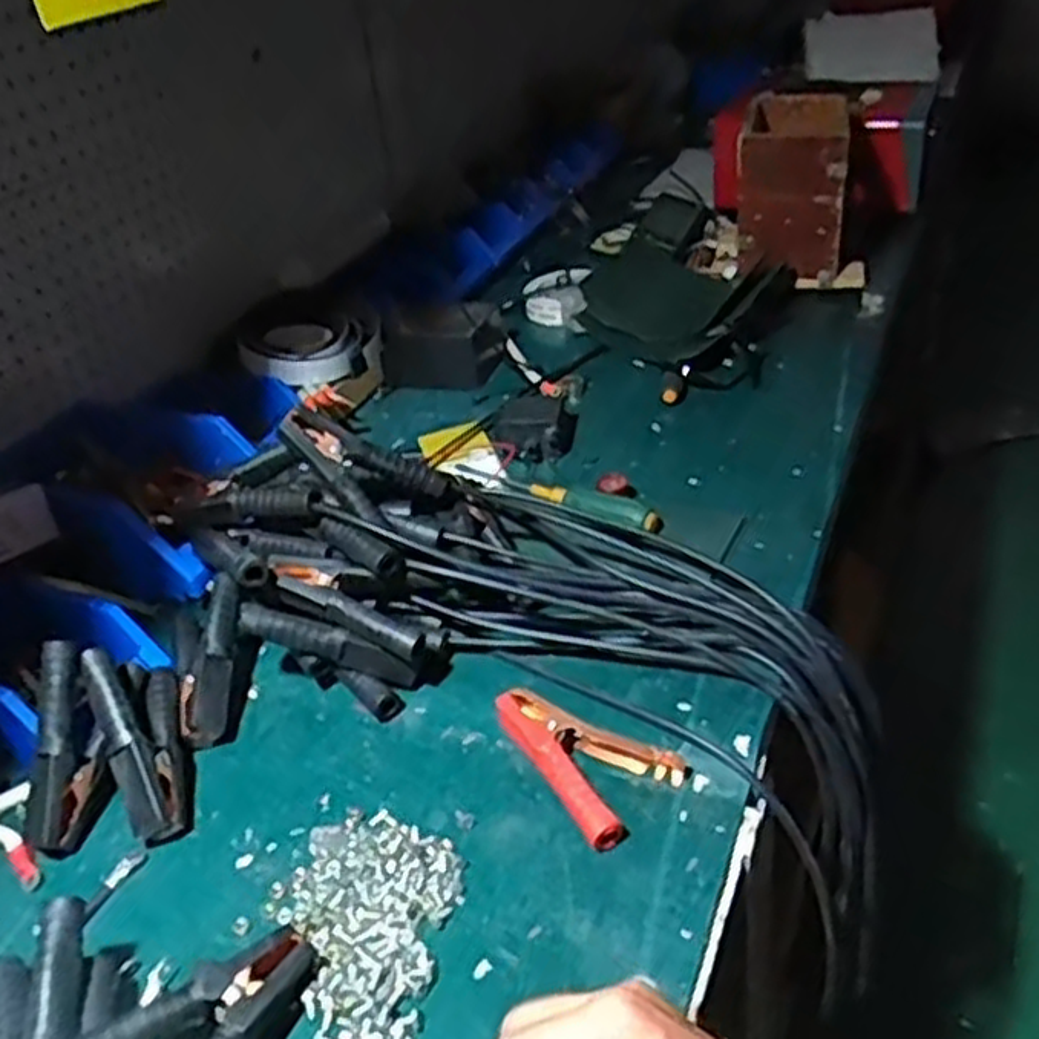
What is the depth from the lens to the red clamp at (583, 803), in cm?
68.2
